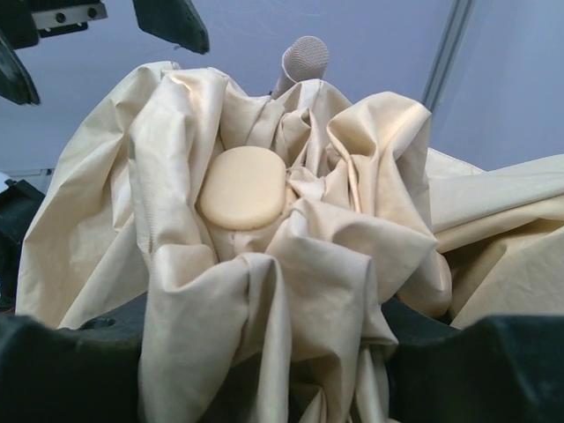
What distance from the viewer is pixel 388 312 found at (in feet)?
0.28

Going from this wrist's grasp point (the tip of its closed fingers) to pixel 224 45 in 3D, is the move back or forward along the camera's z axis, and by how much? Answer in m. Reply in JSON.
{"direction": "forward", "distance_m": 0.519}

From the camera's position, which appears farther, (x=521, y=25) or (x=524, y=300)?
(x=521, y=25)

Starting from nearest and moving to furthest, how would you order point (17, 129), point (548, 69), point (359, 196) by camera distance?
point (359, 196) < point (548, 69) < point (17, 129)

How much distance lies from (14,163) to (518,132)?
0.92 metres

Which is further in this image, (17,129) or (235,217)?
(17,129)

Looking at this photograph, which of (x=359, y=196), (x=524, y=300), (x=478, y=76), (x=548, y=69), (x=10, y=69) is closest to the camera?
(x=359, y=196)

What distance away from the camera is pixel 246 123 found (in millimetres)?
89

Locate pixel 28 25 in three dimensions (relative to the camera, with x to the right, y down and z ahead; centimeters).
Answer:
(-14.4, -10.6, 21.4)

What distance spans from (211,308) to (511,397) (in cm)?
3.9

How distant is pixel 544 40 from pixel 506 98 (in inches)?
4.16

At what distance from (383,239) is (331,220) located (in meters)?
0.01

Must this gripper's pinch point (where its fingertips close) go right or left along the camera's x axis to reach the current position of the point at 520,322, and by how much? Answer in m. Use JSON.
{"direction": "right", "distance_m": 0.026}

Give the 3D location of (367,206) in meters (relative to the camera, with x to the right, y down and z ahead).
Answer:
(0.017, -0.001, 0.075)

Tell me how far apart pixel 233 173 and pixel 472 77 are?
2.704 feet

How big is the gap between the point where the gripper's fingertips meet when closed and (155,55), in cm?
61.4

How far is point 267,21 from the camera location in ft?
2.18

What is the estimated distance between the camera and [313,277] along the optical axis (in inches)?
2.46

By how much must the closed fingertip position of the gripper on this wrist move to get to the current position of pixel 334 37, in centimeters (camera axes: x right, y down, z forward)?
(10.2, -34.4, 56.4)

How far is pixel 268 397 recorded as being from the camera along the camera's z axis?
5.8cm

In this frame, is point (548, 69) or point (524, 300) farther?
point (548, 69)

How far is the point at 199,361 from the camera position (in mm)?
58

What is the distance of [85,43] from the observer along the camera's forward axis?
2.003ft

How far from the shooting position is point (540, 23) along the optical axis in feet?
2.03

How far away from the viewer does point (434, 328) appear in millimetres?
74

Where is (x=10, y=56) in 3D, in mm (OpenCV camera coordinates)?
(-115, -66, 159)

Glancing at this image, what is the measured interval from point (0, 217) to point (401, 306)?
0.44 m
